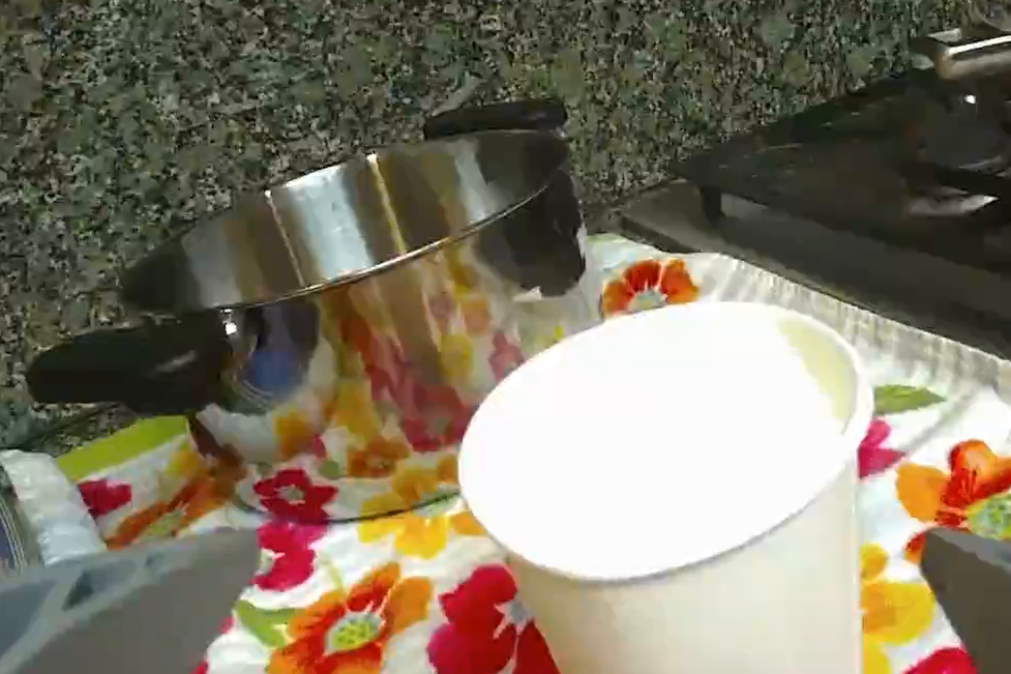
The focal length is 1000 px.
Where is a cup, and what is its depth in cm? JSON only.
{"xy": [655, 472], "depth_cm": 22.8}
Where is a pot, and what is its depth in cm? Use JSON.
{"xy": [333, 329], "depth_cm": 33.6}
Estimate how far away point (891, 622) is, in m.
0.272
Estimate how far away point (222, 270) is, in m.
0.473
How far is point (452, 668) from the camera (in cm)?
29.5
